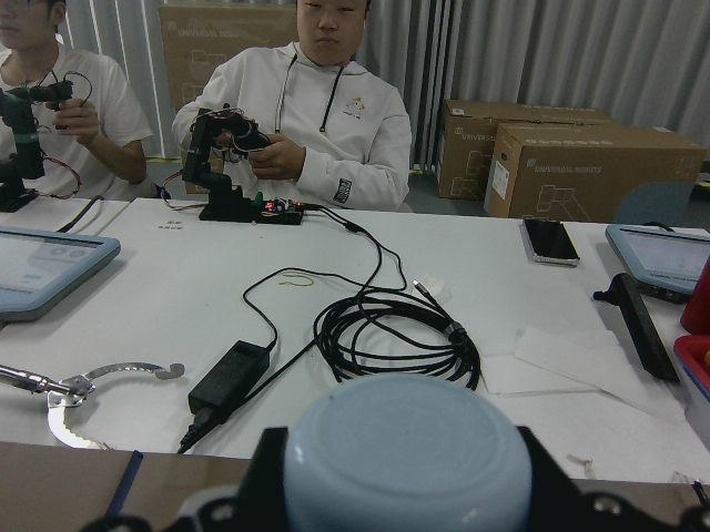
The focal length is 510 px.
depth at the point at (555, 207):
8.1 ft
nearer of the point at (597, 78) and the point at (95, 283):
The point at (95, 283)
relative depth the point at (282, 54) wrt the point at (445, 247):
1.2 ft
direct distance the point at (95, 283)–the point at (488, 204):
7.3 ft
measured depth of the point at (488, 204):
8.9 ft
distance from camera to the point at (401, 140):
4.4 ft
